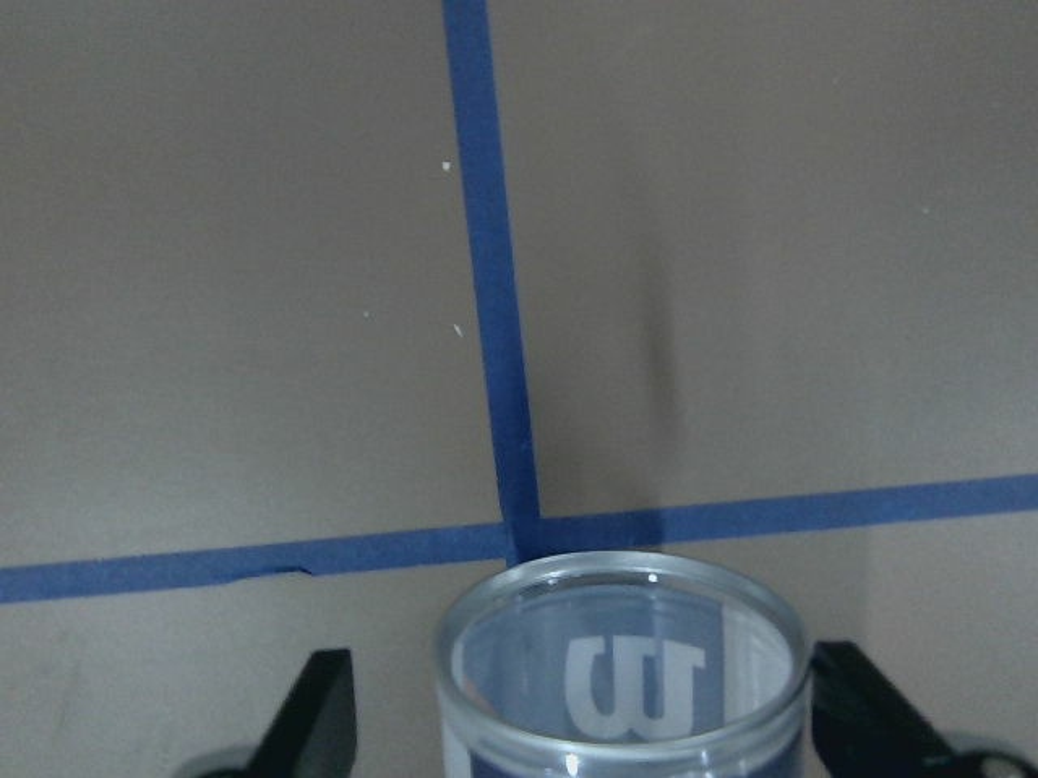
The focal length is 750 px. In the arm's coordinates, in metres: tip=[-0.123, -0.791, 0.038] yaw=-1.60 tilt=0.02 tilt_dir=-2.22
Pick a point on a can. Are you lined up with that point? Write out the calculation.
Can: pixel (592, 663)
Spot straight below the gripper: (567, 601)
Offset right in the picture ≈ 0.005 m
Offset up in the picture ≈ -0.017 m
Picture right, in the arm's axes = (cos(yaw), sin(yaw)) = (cos(-1.60), sin(-1.60)) = (-0.029, -1.000)
Picture up, in the arm's axes = (-sin(yaw), cos(yaw)) = (1.000, -0.029)
Move = offset right × picture right + offset up × picture up = 0.005 × (-0.029, -1.000) + (-0.017) × (1.000, -0.029) = (-0.017, -0.005) m
Target = tip + move = (-0.123, -0.791) + (-0.017, -0.005) = (-0.140, -0.796) m
Length of the move = √((-0.017)² + (-0.005)²) = 0.018 m
Lined up (within 0.02 m)? 0.018 < 0.02, so yes
